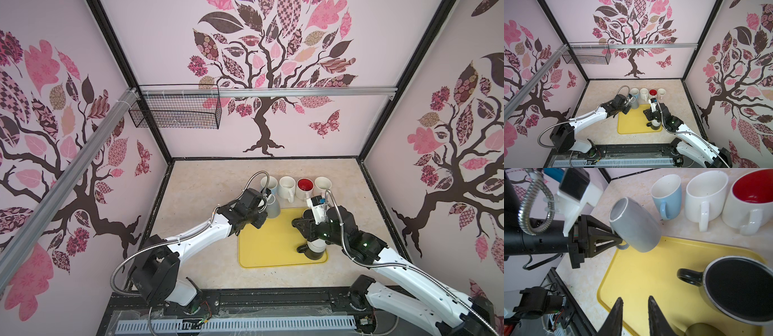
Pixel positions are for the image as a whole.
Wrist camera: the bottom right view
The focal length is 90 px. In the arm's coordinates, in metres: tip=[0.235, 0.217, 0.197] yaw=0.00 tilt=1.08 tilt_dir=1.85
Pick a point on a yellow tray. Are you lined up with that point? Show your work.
Yellow tray: at (642, 277)
Where the gripper would land, going straight down: (669, 307)
Error right in the picture ≈ -0.070 m
Error up in the picture ≈ 0.080 m
Picture right, in the arm's axes = (cos(yaw), sin(yaw)) = (cos(0.00), sin(0.00)) = (1.000, 0.000)
Picture up, in the arm's axes = (-sin(yaw), cos(yaw)) = (0.000, 1.000)
Move = error right × picture right + error up × picture up = -0.070 × (1.000, 0.000) + 0.080 × (0.000, 1.000) = (-0.070, 0.080) m
New position = tip + move = (0.235, 0.217) + (-0.070, 0.080) = (0.165, 0.297) m
Distance to move = √((-0.070)² + 0.080²) = 0.106 m
Lined up (within 0.02 m)? 0.106 ≥ 0.02, so no
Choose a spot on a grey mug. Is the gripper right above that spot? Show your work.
Grey mug: at (635, 229)
Where the gripper would land, going straight down: (669, 307)
Error right in the picture ≈ -0.014 m
Error up in the picture ≈ 0.118 m
Picture right, in the arm's axes = (cos(yaw), sin(yaw)) = (cos(0.00), sin(0.00)) = (1.000, 0.000)
Picture up, in the arm's axes = (-sin(yaw), cos(yaw)) = (0.000, 1.000)
Move = error right × picture right + error up × picture up = -0.014 × (1.000, 0.000) + 0.118 × (0.000, 1.000) = (-0.014, 0.118) m
New position = tip + move = (0.235, 0.217) + (-0.014, 0.118) = (0.221, 0.335) m
Distance to move = √((-0.014)² + 0.118²) = 0.119 m
Lined up (within 0.02 m)? 0.119 ≥ 0.02, so no
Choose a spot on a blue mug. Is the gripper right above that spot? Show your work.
Blue mug: at (668, 197)
Where the gripper would land, going straight down: (669, 307)
Error right in the picture ≈ 0.057 m
Error up in the picture ≈ 0.229 m
Picture right, in the arm's axes = (cos(yaw), sin(yaw)) = (cos(0.00), sin(0.00)) = (1.000, 0.000)
Picture up, in the arm's axes = (-sin(yaw), cos(yaw)) = (0.000, 1.000)
Move = error right × picture right + error up × picture up = 0.057 × (1.000, 0.000) + 0.229 × (0.000, 1.000) = (0.057, 0.229) m
New position = tip + move = (0.235, 0.217) + (0.057, 0.229) = (0.292, 0.446) m
Distance to move = √(0.057² + 0.229²) = 0.236 m
Lined up (within 0.02 m)? 0.236 ≥ 0.02, so no
